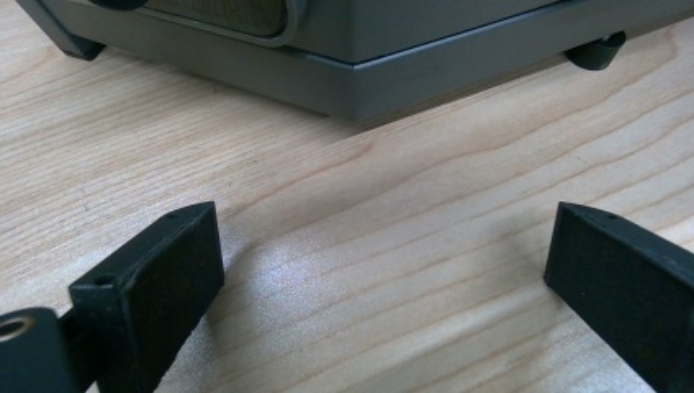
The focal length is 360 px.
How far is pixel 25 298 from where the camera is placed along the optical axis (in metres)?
0.128

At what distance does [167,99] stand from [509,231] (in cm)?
16.5

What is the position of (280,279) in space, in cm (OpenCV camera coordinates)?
(-2.5, 3.1, 13.2)

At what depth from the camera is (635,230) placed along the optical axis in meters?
0.080

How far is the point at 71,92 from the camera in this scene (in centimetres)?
17.1

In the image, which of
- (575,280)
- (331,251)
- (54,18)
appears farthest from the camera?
(54,18)

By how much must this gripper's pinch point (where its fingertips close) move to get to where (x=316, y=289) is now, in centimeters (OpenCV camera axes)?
(-2.1, 2.7, 1.7)

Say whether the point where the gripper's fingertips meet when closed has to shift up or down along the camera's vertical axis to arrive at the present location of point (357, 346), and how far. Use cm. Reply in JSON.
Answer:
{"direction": "down", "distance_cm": 4.4}

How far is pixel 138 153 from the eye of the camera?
0.512 feet

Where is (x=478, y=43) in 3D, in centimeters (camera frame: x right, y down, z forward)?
(5.0, -5.8, 13.3)

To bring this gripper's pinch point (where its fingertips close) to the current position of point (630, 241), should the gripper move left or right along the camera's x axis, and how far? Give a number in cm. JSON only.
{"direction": "right", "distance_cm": 5.1}

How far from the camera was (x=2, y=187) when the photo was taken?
5.80 inches

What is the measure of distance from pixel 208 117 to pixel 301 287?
92 mm

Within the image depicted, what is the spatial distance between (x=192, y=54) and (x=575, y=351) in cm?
18.4

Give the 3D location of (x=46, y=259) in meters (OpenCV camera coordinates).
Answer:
(-0.115, 0.024, 0.134)

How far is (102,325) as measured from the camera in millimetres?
61

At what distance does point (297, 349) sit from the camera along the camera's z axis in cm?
12.2

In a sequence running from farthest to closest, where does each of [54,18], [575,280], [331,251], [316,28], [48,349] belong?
[54,18] > [331,251] > [316,28] > [575,280] > [48,349]

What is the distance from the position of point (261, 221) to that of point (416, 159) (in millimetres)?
71

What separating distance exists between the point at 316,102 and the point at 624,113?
5.76 inches

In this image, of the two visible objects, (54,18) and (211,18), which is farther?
(54,18)

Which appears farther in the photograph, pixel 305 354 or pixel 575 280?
pixel 305 354

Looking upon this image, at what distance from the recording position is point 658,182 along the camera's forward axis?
0.151 meters

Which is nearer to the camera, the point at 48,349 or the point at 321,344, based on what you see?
the point at 48,349

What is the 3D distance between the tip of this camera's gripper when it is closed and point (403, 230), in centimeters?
3.1

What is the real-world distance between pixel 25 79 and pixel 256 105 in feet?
0.381

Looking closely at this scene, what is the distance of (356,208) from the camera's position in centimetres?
14.5
